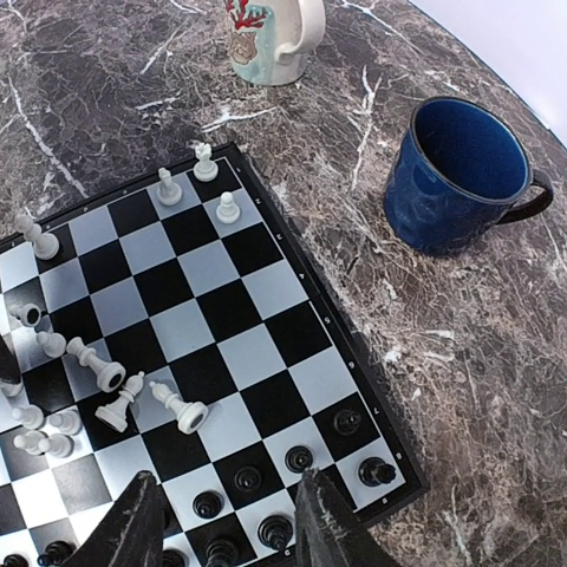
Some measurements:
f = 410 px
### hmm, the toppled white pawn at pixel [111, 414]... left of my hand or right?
From what I can see, left.

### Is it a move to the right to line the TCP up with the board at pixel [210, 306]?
no

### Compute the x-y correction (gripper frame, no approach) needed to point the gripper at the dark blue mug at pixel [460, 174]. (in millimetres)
Move the gripper 179 mm to the right and 48 mm up.

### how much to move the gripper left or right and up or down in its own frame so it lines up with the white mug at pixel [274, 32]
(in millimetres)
The in-plane displacement from the gripper axis to the white mug at pixel [274, 32] amounts to 37 mm to the right and 150 mm up.

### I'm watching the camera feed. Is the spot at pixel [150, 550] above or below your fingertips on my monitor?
In the photo, the spot at pixel [150, 550] is below the fingertips.

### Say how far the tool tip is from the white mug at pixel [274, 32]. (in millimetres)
328 mm in a straight line.

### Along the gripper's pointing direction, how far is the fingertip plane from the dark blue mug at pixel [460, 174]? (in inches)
That'd be 8.7 in.

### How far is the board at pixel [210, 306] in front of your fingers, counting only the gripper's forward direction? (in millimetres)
159 mm or so.

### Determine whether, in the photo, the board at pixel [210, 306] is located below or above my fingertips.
The board at pixel [210, 306] appears above the fingertips in the photo.

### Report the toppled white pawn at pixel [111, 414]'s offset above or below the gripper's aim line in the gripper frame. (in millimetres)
Move the gripper 67 mm down.

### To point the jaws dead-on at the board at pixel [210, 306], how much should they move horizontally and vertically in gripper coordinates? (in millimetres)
The sideways and vertical offset from the gripper's axis to the board at pixel [210, 306] is 11 mm to the left and 33 mm down.

